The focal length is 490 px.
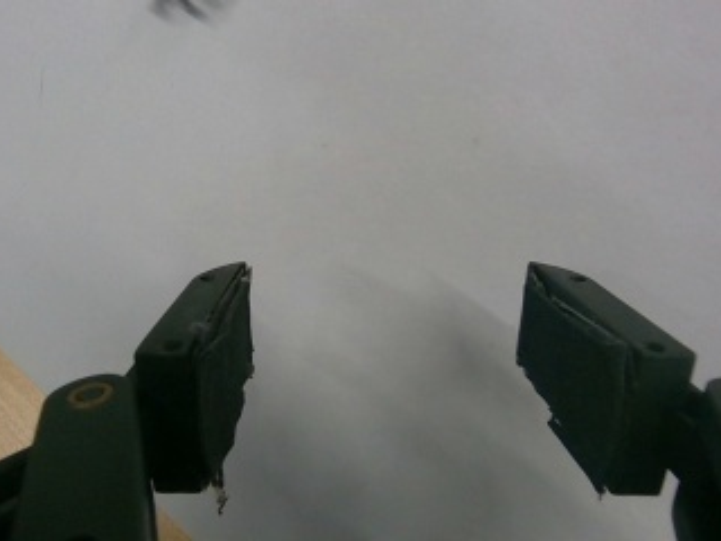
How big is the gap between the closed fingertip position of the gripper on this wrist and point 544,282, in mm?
36

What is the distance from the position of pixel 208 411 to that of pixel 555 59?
134 mm

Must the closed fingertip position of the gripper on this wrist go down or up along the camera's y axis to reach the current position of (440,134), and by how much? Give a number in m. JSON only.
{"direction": "up", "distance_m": 0.045}

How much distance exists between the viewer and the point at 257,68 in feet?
0.467

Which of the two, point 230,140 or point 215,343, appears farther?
point 230,140

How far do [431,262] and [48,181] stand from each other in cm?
11.2

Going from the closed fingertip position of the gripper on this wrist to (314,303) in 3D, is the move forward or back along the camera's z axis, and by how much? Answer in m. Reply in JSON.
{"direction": "forward", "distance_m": 0.021}

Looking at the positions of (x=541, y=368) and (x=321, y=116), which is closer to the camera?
(x=541, y=368)

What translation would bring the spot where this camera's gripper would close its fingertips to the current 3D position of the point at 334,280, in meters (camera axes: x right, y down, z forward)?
(-0.012, -0.004, 0.022)

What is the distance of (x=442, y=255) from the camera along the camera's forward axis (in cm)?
13.6

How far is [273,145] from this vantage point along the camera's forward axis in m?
0.139

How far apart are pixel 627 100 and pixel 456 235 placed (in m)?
0.063

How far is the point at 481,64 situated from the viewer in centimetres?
14.2

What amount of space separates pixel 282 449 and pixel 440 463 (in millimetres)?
41

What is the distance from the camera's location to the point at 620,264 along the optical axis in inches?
5.37

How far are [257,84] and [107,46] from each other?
0.157 feet

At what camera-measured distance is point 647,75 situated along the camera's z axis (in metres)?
0.143

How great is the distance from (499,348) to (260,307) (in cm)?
6.6

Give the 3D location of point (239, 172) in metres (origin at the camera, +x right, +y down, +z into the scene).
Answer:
(-0.034, -0.028, 0.138)

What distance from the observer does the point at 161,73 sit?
14.2cm

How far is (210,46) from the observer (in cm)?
14.3

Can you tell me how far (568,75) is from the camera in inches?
5.60

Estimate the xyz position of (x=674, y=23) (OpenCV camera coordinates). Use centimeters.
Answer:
(9.1, -7.2, 14.4)

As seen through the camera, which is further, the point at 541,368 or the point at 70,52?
the point at 70,52

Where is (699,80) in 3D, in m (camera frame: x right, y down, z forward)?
(0.097, -0.055, 0.143)
